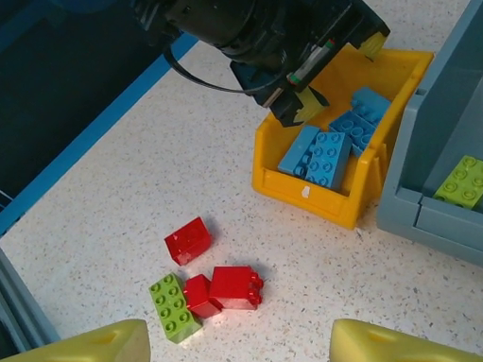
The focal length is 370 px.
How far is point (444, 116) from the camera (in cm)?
33.3
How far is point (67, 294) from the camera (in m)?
0.45
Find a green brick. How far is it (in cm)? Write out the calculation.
Position in the image: (179, 323)
Opposite edges: (161, 280), (186, 337)
Span in the image = sqrt((186 - 161)^2 + (337 - 280)^2) = 62 px
True span ≈ 6.5 cm
Depth = focal length * true span / span in the image = 370 * 6.5 / 62 = 38.8 cm
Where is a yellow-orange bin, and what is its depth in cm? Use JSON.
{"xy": [393, 76], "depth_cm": 38.1}
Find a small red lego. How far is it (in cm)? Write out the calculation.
Position in the image: (191, 239)
Opposite edges: (170, 254), (207, 230)
Span in the image = sqrt((207 - 170)^2 + (254 - 230)^2) = 44 px
True span ≈ 4.8 cm
Depth = focal length * true span / span in the image = 370 * 4.8 / 44 = 40.4 cm
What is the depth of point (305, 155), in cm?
39.6
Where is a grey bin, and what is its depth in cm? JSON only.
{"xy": [471, 106], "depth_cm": 38.6}
